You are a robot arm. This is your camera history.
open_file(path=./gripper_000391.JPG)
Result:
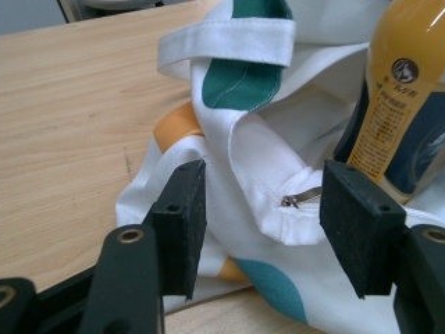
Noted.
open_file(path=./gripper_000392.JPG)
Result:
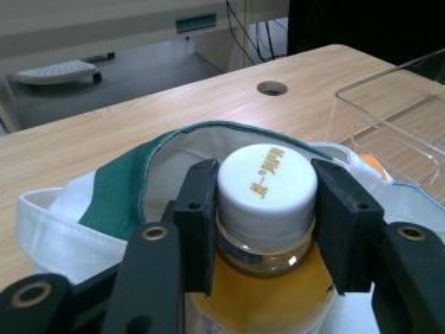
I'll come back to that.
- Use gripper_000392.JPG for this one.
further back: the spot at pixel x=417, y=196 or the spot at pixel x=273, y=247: The spot at pixel x=417, y=196
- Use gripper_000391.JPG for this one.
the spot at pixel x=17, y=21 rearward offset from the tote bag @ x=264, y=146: 99.3 cm
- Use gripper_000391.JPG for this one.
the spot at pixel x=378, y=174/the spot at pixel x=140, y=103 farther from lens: The spot at pixel x=140, y=103
